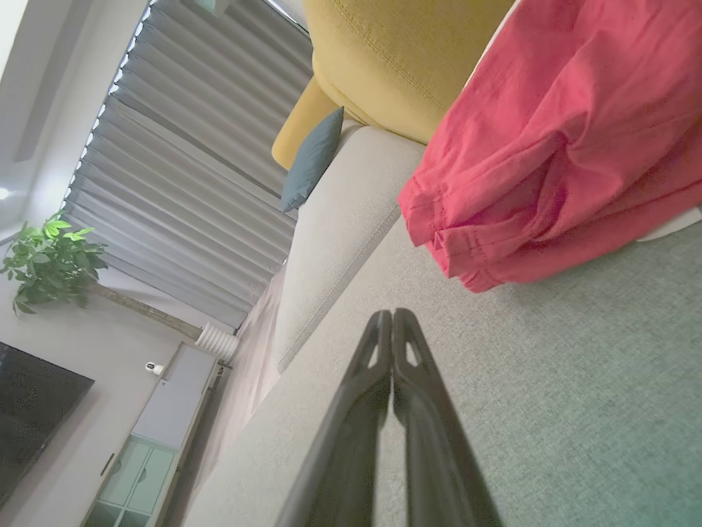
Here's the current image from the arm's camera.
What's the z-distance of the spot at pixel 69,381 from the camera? Approximately 2.62 m
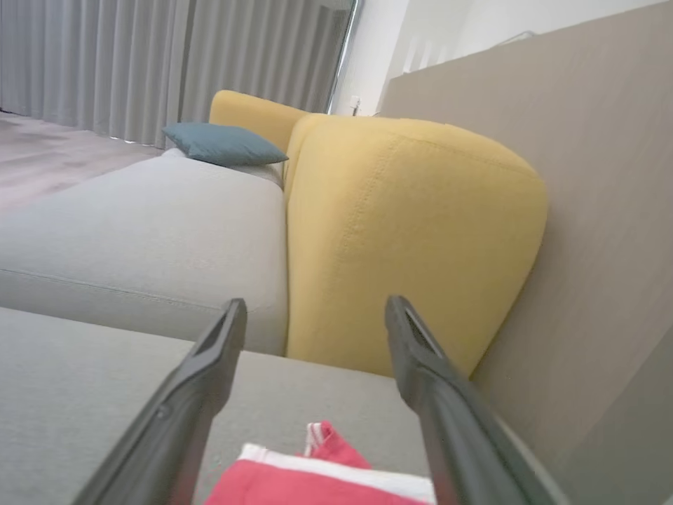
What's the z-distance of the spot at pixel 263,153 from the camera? Approximately 1.65 m
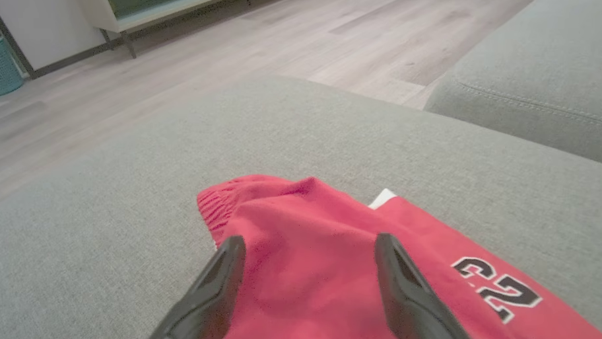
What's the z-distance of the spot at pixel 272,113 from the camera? Approximately 0.38 m
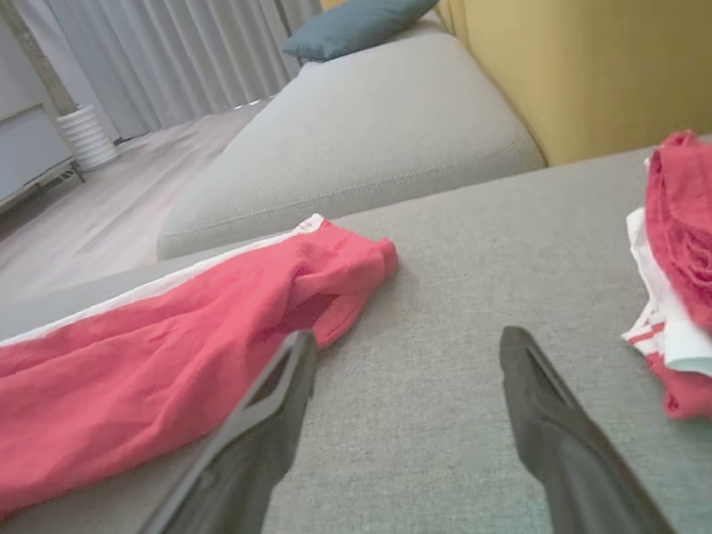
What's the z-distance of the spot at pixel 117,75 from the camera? Approximately 3.78 m
